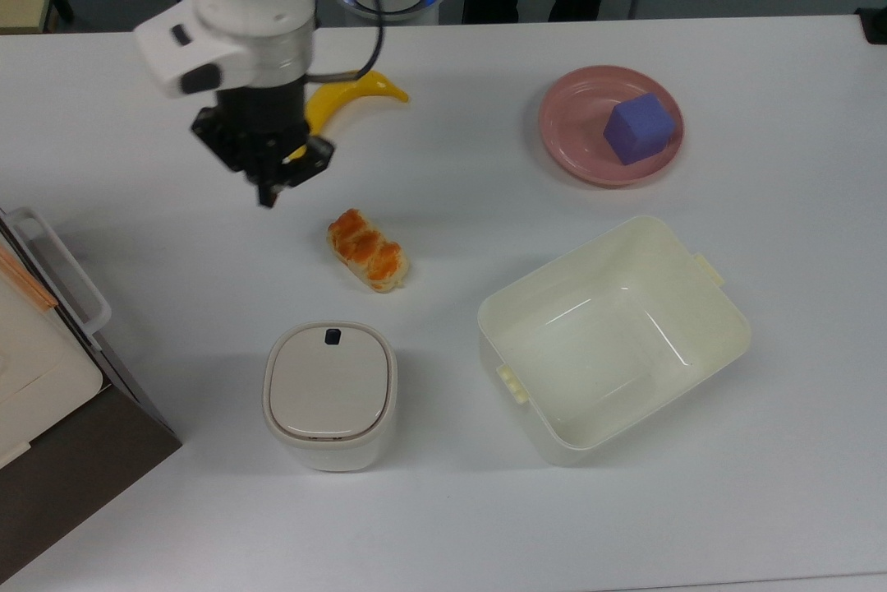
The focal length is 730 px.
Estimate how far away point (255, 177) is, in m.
0.69
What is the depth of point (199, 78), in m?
0.52
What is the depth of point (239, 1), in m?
0.49
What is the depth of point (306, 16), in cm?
52.5
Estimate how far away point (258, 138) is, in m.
0.64
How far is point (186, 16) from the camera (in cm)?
53.0
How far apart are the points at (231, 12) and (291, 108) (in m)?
0.10
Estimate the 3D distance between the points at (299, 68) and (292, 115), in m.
0.05
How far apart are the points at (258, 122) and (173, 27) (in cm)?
9.4
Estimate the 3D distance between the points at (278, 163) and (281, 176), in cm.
2.5
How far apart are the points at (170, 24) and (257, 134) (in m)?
0.13
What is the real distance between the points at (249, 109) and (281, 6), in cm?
10.2
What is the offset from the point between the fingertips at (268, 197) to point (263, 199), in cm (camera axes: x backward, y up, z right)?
1.4, -0.3, -0.1
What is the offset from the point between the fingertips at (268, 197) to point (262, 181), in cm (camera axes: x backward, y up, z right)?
3.5, 1.1, 0.3
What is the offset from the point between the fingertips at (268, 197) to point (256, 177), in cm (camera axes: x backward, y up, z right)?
4.2, 1.4, 0.0
